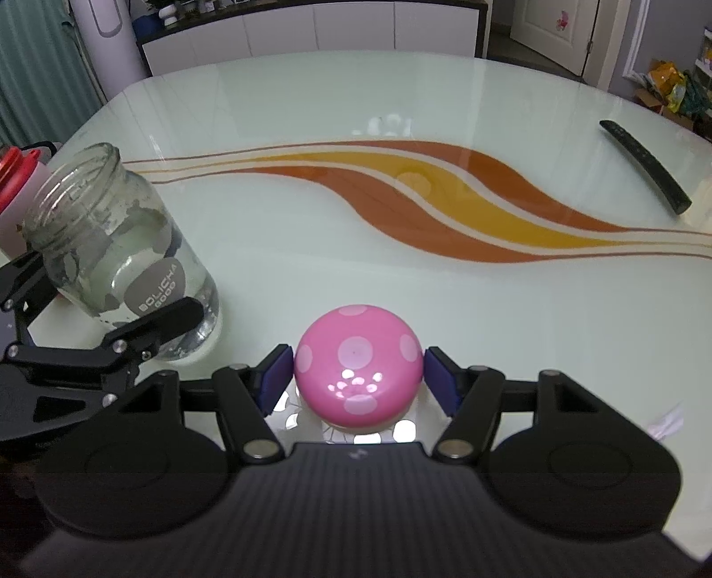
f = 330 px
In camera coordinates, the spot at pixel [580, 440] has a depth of 4.9 centimetres.
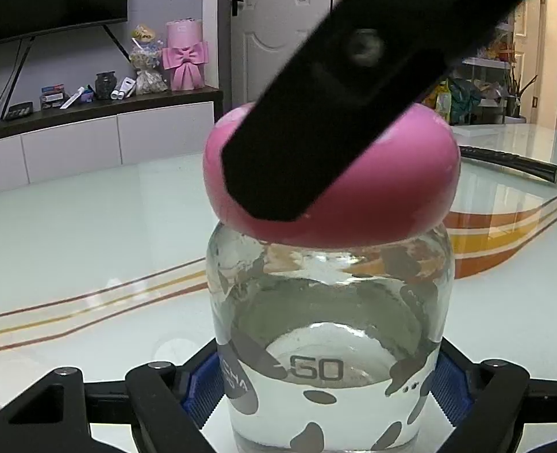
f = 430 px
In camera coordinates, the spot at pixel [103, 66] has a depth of 164.5 centimetres.
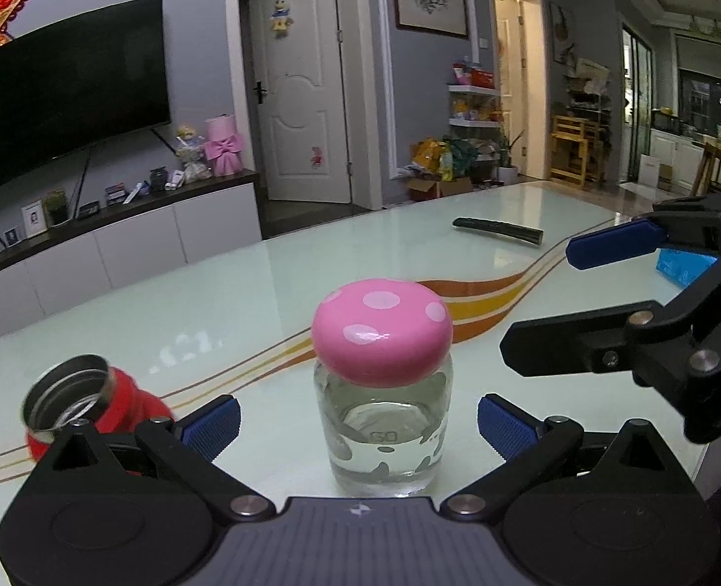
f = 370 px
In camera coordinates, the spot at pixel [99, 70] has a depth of 112.8 centimetres.
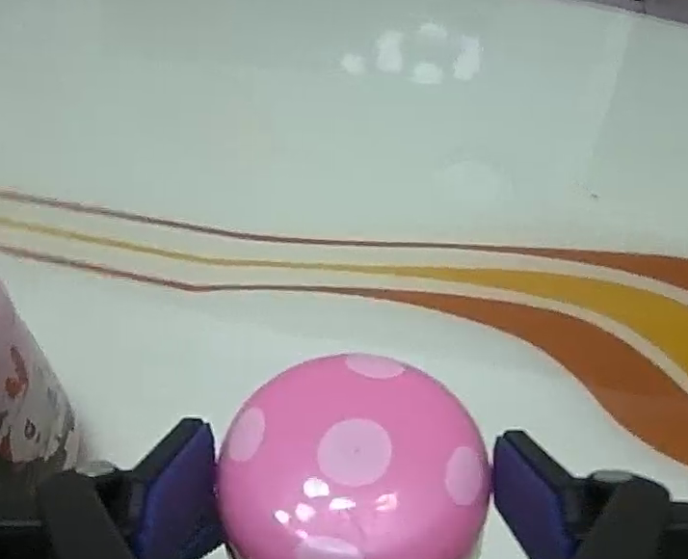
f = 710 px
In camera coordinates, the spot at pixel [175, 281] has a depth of 34.7 centimetres.
